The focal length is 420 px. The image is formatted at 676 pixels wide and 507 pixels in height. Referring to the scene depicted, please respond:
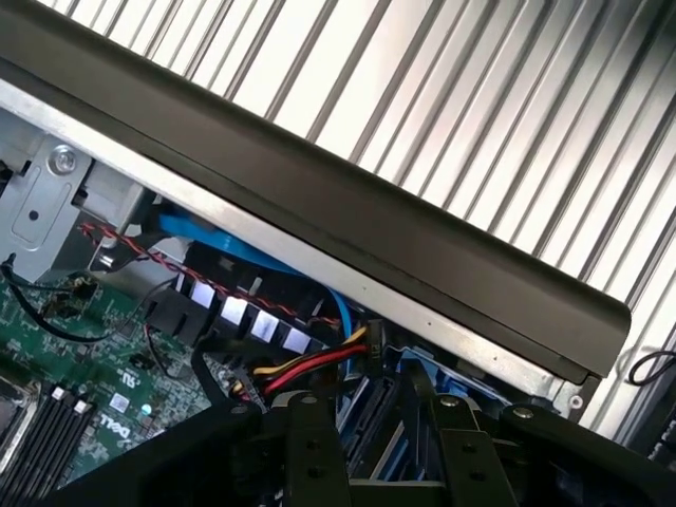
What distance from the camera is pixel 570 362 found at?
156 mm

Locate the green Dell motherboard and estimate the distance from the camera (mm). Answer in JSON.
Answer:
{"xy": [95, 371], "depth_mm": 329}

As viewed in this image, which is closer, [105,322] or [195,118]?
[195,118]

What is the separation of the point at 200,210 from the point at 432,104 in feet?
0.792

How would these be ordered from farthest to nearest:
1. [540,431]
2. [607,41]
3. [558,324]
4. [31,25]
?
[607,41]
[31,25]
[558,324]
[540,431]

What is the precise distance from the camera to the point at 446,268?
159 millimetres

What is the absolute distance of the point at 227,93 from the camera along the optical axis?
0.351 metres

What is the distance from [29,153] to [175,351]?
167 millimetres

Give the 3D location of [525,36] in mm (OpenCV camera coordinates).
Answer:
(152, -179, 332)

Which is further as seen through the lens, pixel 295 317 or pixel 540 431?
pixel 295 317

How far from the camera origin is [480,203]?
335 mm

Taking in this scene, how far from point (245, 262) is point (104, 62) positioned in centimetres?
11.4

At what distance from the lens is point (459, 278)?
15.9 centimetres

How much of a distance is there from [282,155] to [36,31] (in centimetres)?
12.3

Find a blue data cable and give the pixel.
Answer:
[244, 254]

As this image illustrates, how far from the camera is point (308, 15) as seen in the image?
34.3 centimetres

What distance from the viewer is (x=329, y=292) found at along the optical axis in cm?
23.1

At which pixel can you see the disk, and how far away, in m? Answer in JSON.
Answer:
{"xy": [389, 427], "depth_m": 0.180}

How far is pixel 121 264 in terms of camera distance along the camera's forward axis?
193 mm

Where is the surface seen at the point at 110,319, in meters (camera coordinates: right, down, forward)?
(-0.182, 0.049, 0.329)
